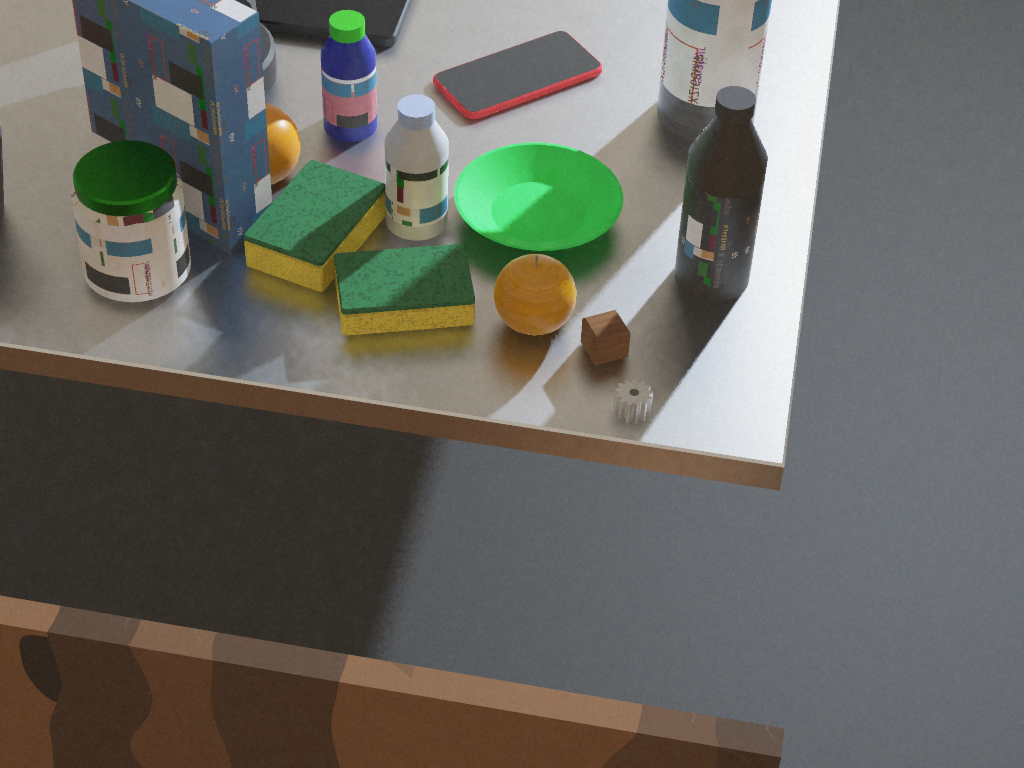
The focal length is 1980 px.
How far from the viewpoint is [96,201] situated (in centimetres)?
150.8

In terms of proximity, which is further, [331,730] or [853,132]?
[853,132]

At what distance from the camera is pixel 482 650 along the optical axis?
95.66 inches

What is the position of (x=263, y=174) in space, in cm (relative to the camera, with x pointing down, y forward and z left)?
(-17.0, 161.1, 20.2)

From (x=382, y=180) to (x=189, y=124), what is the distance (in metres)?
0.205

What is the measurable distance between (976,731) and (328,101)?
117.2cm

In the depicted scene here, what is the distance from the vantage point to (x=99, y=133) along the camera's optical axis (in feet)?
5.392

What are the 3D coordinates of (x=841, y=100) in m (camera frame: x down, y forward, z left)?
(-0.465, 3.247, -0.540)

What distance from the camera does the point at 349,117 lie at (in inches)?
67.55

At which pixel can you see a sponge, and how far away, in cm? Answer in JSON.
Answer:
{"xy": [404, 289], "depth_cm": 155.8}

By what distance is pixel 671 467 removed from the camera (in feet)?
4.923

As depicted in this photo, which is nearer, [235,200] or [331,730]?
[331,730]

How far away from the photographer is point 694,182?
1533 mm

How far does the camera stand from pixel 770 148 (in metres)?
1.747

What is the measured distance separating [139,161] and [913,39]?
211.9 cm

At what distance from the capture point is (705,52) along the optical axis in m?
1.682

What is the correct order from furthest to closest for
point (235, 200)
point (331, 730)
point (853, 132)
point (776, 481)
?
point (853, 132) → point (235, 200) → point (776, 481) → point (331, 730)

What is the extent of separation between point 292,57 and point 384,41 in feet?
0.282
